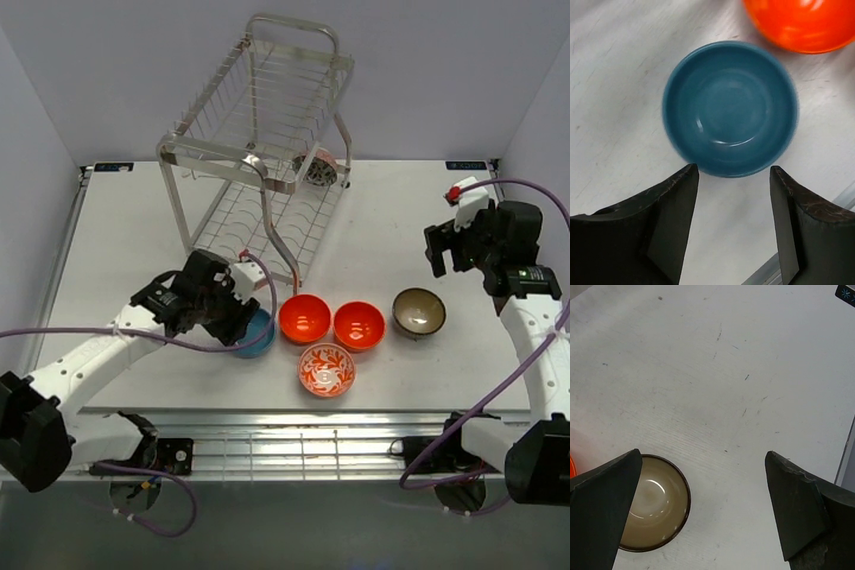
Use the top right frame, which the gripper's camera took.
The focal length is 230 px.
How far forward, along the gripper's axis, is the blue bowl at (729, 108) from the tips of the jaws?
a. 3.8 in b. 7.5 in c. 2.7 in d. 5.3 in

a

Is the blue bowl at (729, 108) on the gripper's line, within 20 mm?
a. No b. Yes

a

